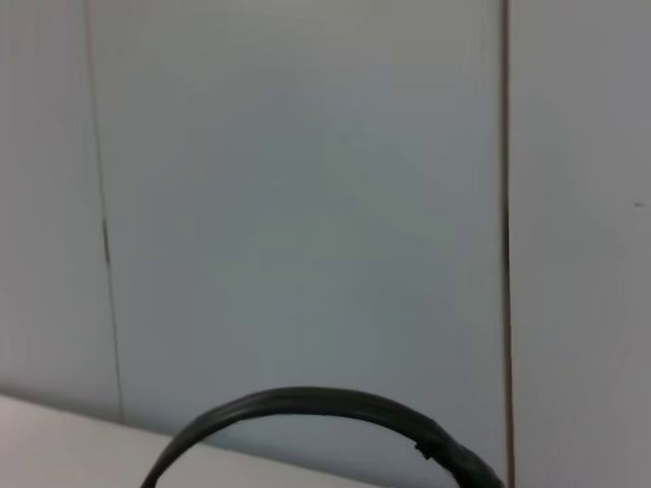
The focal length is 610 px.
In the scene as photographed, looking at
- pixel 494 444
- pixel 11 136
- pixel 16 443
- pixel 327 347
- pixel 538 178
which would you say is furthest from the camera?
pixel 11 136

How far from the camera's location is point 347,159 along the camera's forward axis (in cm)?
46.2

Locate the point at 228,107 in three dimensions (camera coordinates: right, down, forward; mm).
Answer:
(-86, -114, 509)

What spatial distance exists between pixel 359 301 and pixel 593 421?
18.0 cm

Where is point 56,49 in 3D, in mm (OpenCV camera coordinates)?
(-265, -188, 597)

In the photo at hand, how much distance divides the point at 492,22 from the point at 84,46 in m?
0.38

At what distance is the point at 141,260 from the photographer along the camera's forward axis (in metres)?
0.59

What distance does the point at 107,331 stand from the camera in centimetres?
62.9

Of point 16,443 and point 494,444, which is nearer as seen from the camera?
point 494,444

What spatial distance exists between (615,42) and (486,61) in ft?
0.25

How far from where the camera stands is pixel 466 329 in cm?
43.8

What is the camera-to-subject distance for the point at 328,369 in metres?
0.50

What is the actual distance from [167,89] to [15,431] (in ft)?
1.20

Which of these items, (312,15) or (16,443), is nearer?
(312,15)

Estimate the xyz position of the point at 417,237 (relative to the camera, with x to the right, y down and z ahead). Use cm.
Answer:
(6.2, -0.6, 44.4)

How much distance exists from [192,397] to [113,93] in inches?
11.49

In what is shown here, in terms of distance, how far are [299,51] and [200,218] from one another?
171 millimetres

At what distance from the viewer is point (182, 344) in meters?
0.58

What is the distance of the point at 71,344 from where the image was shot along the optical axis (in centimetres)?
66.0

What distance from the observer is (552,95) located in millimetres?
383

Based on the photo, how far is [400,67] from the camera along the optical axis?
0.43m

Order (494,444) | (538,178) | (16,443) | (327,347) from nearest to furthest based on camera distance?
(538,178) → (494,444) → (327,347) → (16,443)
